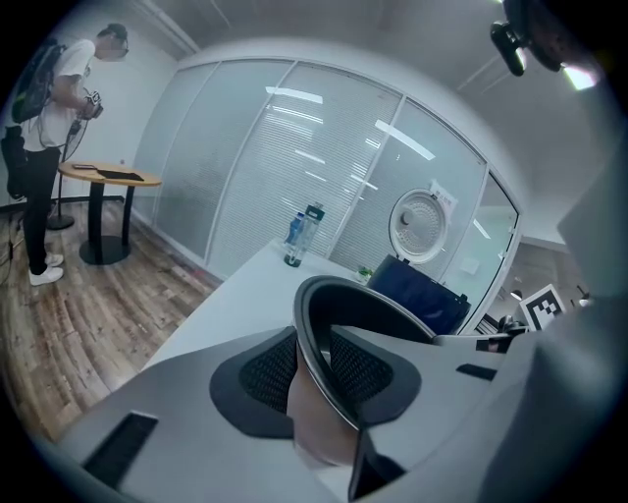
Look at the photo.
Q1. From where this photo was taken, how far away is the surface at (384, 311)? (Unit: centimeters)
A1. About 18.7 centimeters.

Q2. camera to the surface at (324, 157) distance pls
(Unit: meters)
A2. About 1.050 meters.

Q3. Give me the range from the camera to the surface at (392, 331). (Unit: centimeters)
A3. About 17.9 centimeters.

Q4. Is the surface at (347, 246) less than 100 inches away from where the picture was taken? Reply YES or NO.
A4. YES.

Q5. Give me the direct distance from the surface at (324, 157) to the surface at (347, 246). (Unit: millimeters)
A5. About 736 millimeters.

